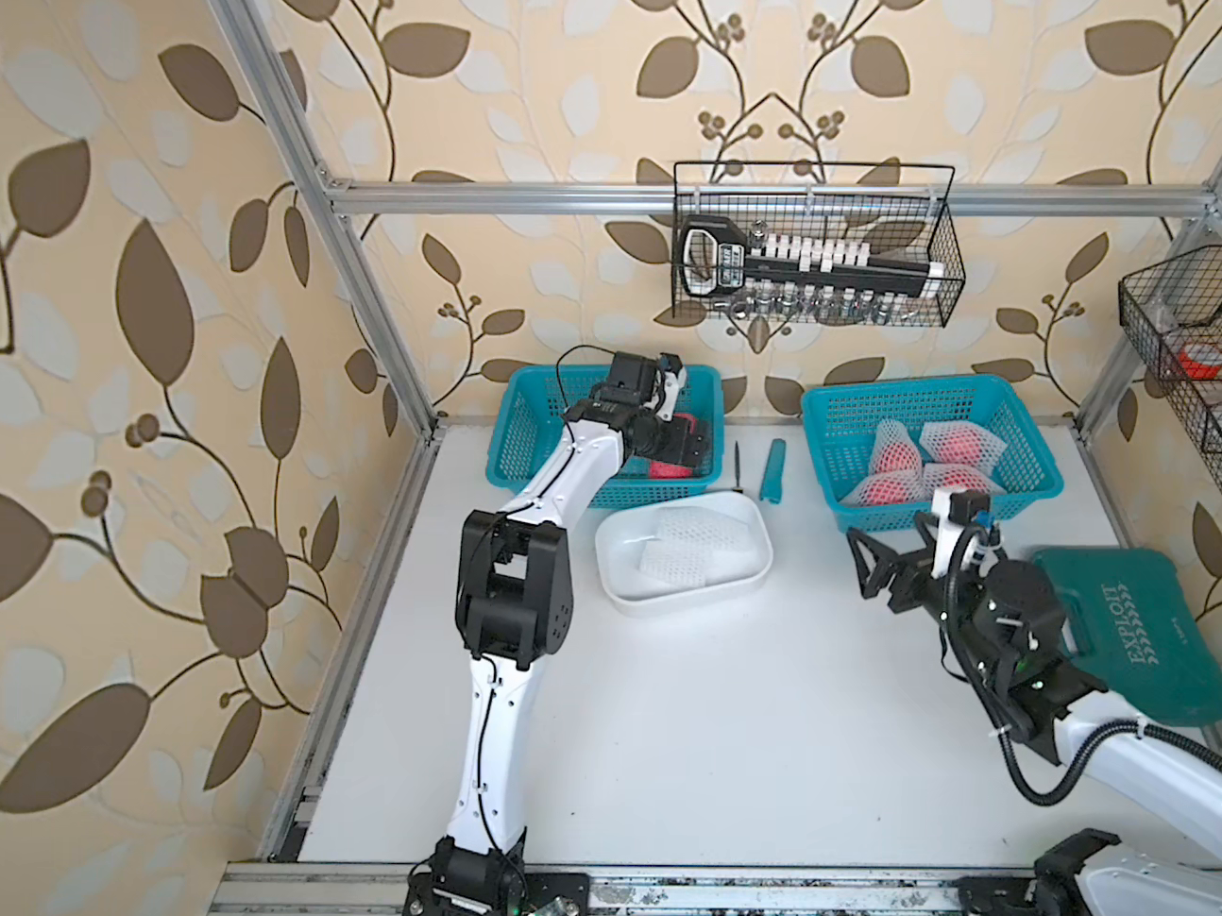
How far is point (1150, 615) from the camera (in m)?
0.933
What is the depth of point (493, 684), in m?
0.637
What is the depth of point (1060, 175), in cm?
92.8
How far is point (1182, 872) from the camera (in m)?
0.574
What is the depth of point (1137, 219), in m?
0.980
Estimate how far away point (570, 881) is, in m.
0.775
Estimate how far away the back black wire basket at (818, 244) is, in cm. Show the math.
Real size ≈ 22.0 cm
Edges: (816, 325), (821, 164)
Apparent size = sqrt((821 - 816)^2 + (325 - 164)^2) = 161 px
Focal length ≈ 700 px
Distance from the camera = focal length * real size / apparent size = 700 * 22.0 / 161 = 95.7 cm
